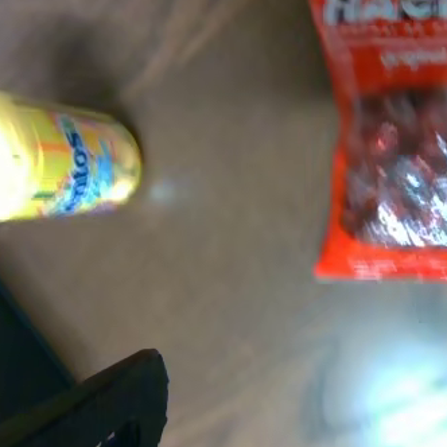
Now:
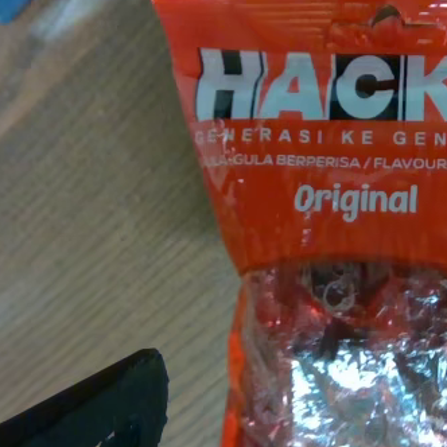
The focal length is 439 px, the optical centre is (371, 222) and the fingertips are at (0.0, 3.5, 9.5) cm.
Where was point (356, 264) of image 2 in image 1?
[415, 93]
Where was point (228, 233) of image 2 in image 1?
[340, 82]
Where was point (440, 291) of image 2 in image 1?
out of view
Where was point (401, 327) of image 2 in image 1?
[441, 125]
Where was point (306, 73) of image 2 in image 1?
out of view
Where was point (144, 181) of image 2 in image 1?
[277, 76]
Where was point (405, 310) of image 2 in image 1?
[443, 115]
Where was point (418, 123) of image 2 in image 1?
out of view
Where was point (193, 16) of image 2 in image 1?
out of view
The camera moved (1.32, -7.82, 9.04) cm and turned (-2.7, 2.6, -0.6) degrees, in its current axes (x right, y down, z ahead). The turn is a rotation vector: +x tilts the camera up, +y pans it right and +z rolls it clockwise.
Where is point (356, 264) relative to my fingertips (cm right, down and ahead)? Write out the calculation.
Same point in image 1: (415, 93)
Lens distortion: small
Corrected for the turn = (415, 93) rotated by (2.7, -2.6, 0.6) degrees = (397, 71)
Shift in y = 71 − 264 = -193 px
Pixels from centre = 71 − 222 = -151 px
Depth = (focal length × move down − pixels from centre × move ahead) / shift = (439 × (-7.82) − (-151) × 9.04) / (-193) = (-3432.98 − (-1365.04)) / (-193) = -2067.94 / (-193) = 10.7 cm
Right of the camera = (x − centre x) × depth / focal length = (356 − 371) × 10.7 / 439 = -0.4 cm
Down from the camera = (y − centre y) × depth / focal length = (264 − 222) × 10.7 / 439 = 1.0 cm
From the fingertips = (right, down, depth) − fingertips = (-0.4, 1.0, 10.7) − (0.0, 3.5, 9.5) = (-0.4, -2.5, 1.2) cm
Between the fingers? no
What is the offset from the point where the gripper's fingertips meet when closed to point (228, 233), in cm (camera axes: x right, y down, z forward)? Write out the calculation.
Same point in image 1: (340, 82)
Lens distortion: small
Corrected for the turn = (340, 82) rotated by (2.7, -2.6, 0.6) degrees = (321, 58)
Shift in y = 58 − 233 = -175 px
Pixels from centre = 58 − 222 = -164 px
Depth = (focal length × move down − pixels from centre × move ahead) / shift = (439 × (-7.82) − (-164) × 9.04) / (-175) = (-3432.98 − (-1482.56)) / (-175) = -1950.42 / (-175) = 11.1 cm
Right of the camera = (x − centre x) × depth / focal length = (228 − 371) × 11.1 / 439 = -3.6 cm
Down from the camera = (y − centre y) × depth / focal length = (233 − 222) × 11.1 / 439 = 0.3 cm
From the fingertips = (right, down, depth) − fingertips = (-3.6, 0.3, 11.1) − (0.0, 3.5, 9.5) = (-3.6, -3.2, 1.6) cm
Between the fingers? no
